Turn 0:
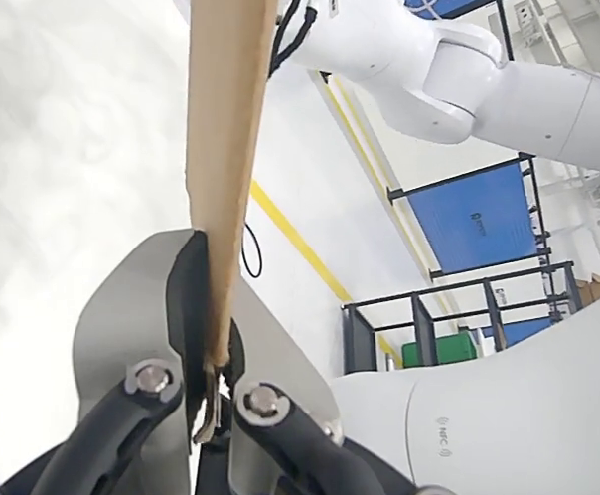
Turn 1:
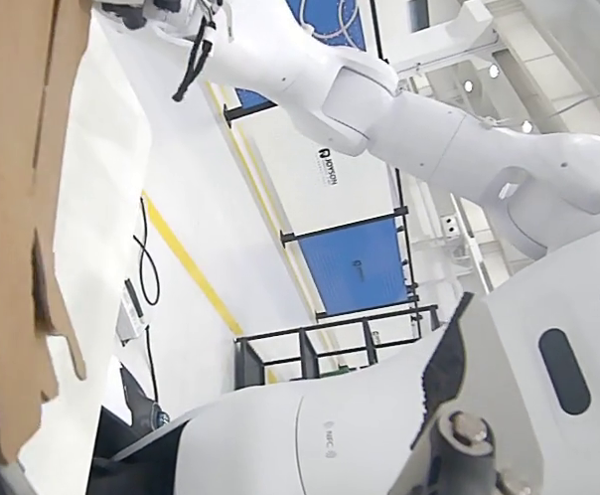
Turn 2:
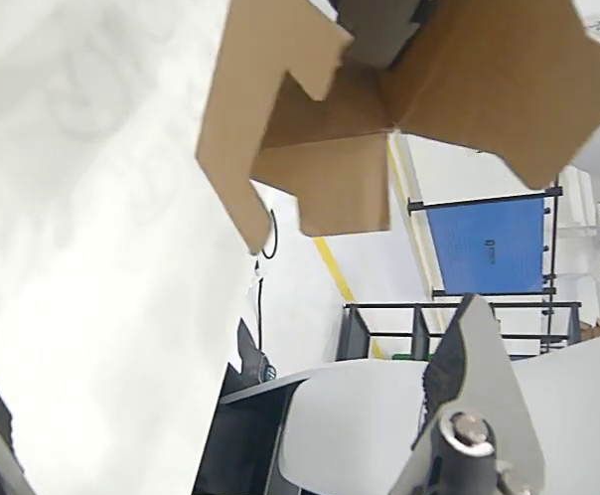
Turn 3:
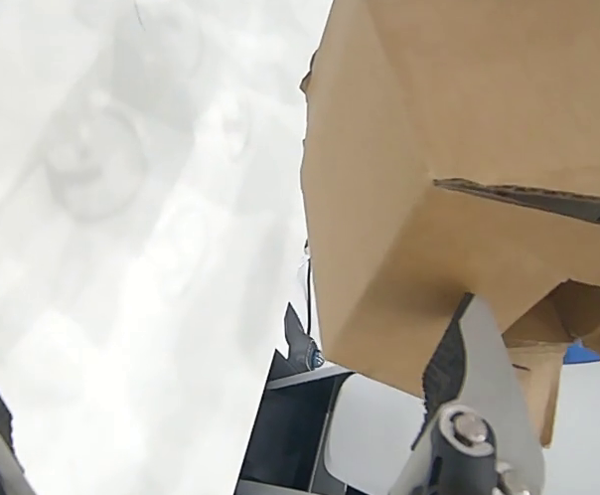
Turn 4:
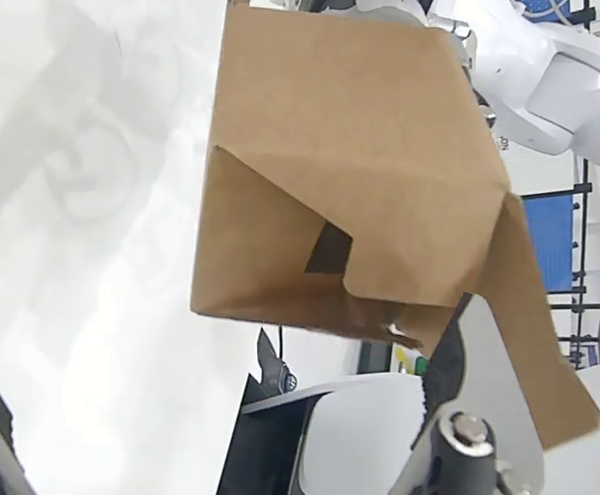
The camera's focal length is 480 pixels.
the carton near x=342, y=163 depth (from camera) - 0.13 metres
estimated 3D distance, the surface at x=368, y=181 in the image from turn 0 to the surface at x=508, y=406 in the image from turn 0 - 3.43 metres
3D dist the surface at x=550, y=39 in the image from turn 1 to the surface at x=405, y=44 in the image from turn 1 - 1.39 metres
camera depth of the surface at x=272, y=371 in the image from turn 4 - 0.99 metres
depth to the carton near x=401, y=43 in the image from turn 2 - 0.19 metres
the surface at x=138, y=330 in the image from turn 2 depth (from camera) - 0.34 metres
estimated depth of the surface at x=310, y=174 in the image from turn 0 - 2.75 metres
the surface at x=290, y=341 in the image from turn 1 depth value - 3.16 metres
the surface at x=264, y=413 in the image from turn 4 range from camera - 0.87 metres
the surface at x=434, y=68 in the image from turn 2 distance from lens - 0.17 metres
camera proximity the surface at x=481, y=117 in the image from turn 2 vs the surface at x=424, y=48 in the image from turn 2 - the surface at x=481, y=117 in the image from turn 2
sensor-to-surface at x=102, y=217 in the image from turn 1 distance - 0.52 metres
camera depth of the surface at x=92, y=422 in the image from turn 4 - 0.28 metres
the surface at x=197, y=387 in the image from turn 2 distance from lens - 0.42 metres
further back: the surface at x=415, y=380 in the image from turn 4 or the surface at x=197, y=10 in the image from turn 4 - the surface at x=415, y=380 in the image from turn 4
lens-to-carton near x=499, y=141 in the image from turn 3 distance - 0.11 metres
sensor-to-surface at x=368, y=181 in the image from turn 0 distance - 3.82 metres
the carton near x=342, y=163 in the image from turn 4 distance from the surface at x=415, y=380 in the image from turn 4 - 0.53 metres
